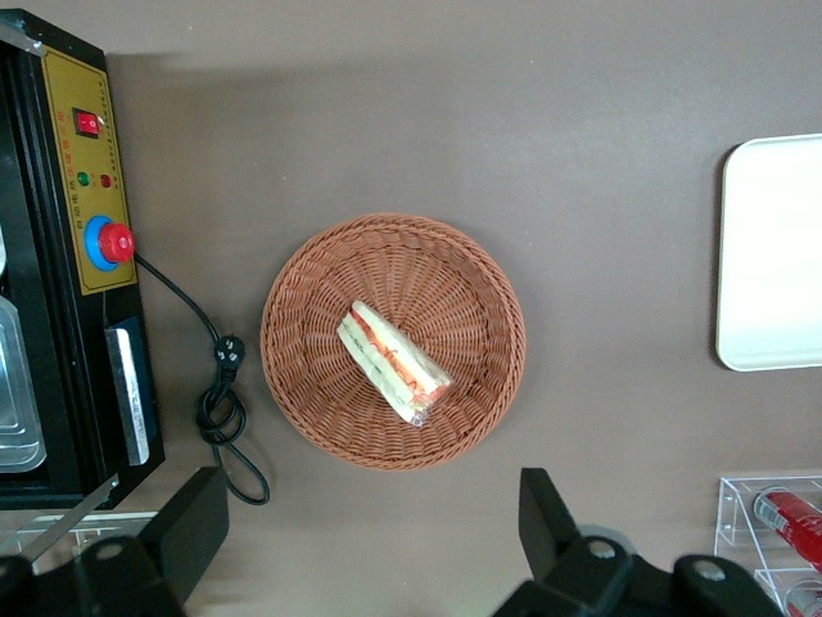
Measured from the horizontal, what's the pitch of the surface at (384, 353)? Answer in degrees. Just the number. 40
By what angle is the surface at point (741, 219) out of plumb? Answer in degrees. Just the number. 89
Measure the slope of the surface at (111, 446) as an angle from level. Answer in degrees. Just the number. 87
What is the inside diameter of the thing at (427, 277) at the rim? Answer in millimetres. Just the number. 273
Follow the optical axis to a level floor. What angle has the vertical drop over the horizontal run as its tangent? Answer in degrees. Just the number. 79
